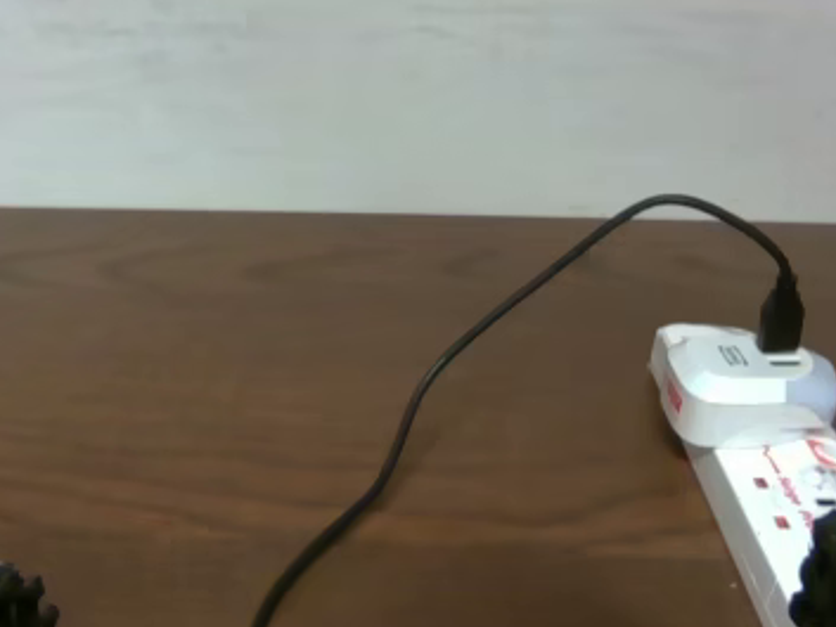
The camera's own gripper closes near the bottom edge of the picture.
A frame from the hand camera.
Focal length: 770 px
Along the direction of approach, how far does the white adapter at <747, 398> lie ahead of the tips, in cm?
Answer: ~20.8 cm
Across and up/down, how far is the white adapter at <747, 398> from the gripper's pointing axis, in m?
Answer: 0.147 m to the right, then 0.086 m down
